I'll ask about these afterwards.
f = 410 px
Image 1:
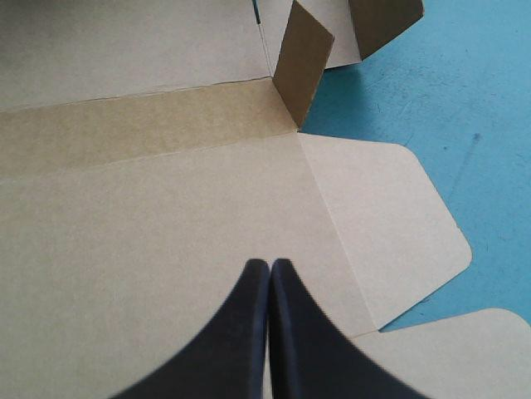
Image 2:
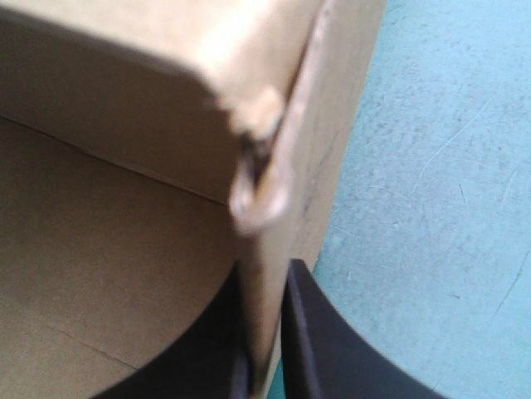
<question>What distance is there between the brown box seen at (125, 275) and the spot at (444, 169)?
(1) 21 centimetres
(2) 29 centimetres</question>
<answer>1</answer>
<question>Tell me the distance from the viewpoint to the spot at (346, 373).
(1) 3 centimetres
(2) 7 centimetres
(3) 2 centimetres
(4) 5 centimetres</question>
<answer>2</answer>
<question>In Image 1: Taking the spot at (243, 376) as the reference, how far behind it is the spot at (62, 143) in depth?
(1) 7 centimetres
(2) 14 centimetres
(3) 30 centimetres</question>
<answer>3</answer>
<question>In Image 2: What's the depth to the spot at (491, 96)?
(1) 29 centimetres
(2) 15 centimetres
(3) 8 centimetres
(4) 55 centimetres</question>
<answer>1</answer>
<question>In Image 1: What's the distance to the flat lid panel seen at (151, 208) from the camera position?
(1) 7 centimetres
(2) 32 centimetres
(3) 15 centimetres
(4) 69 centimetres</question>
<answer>2</answer>
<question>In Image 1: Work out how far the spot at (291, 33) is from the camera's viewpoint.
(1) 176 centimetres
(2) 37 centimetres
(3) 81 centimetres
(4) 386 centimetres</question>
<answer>2</answer>
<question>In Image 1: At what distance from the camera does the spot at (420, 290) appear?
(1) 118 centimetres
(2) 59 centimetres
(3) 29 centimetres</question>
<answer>3</answer>
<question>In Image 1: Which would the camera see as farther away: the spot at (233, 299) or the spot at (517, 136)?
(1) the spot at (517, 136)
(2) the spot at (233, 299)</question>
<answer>1</answer>
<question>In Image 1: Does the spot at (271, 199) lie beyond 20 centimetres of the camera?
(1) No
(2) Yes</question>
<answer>2</answer>
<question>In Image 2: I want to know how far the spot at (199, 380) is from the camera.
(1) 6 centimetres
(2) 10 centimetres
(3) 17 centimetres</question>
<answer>1</answer>
